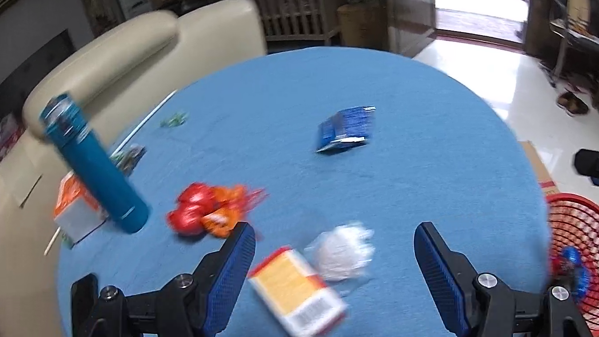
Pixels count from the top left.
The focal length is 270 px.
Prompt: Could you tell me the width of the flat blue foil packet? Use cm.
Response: 8.4

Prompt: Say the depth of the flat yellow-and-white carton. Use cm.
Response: 20.2

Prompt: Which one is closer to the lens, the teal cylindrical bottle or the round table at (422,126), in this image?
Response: teal cylindrical bottle

